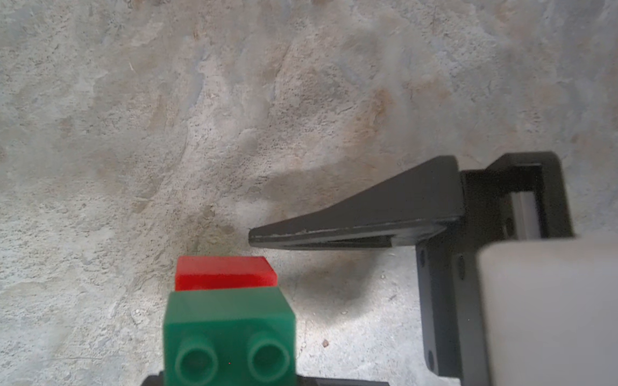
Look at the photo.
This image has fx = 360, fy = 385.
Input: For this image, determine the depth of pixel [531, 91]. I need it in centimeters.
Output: Approximately 21.9 centimeters.
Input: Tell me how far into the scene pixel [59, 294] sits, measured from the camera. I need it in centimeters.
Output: Approximately 15.4 centimeters.
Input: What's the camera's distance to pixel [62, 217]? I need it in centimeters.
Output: Approximately 15.1 centimeters.
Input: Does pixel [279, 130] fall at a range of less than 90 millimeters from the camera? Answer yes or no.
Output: No.
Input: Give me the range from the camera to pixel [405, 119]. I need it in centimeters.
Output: Approximately 19.8 centimeters.
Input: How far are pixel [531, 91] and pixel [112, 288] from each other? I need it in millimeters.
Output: Approximately 238 millimeters.
